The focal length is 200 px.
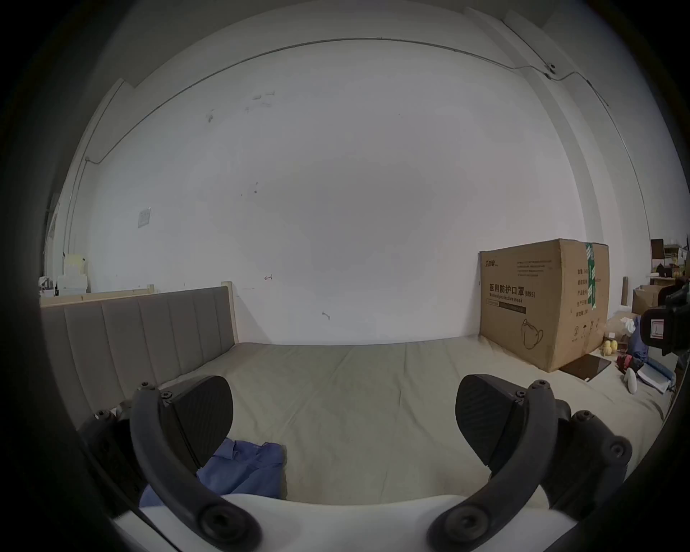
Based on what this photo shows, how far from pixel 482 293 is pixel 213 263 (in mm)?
1683

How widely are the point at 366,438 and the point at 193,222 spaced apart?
157.2 centimetres

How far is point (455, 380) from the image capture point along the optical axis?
586 mm

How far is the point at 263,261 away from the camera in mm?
1123

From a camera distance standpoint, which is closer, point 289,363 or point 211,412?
point 211,412

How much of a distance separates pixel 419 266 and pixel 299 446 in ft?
3.232

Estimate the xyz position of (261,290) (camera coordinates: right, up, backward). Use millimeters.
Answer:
(-493, -79, -1128)

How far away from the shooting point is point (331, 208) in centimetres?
109.2

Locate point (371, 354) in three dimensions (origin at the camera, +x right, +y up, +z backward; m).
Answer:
(0.124, -0.370, -0.913)

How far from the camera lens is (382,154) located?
1065 millimetres

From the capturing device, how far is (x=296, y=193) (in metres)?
1.103

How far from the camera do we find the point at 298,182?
3.612 ft

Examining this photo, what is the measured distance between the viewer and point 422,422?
0.413m

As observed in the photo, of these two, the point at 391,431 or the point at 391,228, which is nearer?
the point at 391,431

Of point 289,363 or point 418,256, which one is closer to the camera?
point 289,363

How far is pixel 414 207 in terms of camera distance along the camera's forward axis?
3.479 ft

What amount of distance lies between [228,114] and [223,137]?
273 millimetres
